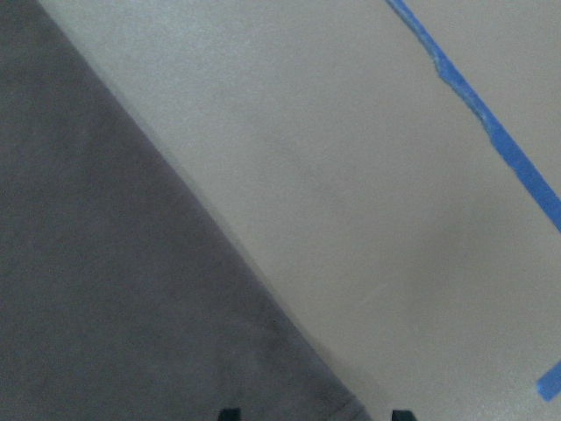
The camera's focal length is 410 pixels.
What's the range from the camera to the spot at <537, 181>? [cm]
approximately 19.4 centimeters

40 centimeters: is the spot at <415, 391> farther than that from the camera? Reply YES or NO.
NO

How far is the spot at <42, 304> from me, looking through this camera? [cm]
approximately 17.6 centimeters

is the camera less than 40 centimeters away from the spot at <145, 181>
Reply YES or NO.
YES

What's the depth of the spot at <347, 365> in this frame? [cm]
approximately 17.9 centimeters

